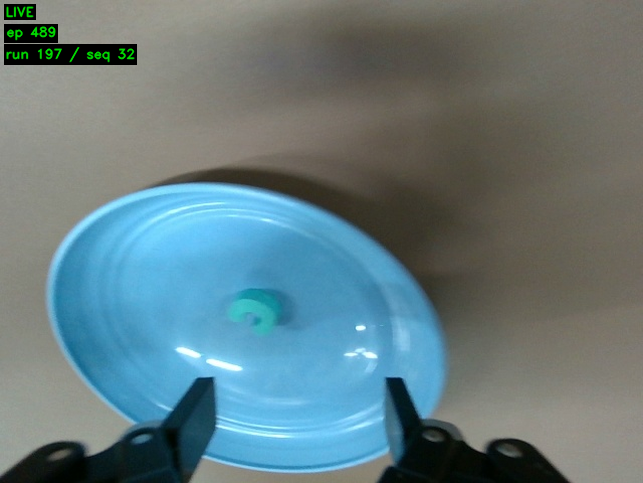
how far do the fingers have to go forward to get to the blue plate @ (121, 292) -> 1.7 inches
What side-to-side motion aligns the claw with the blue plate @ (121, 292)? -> left by 3.8 inches
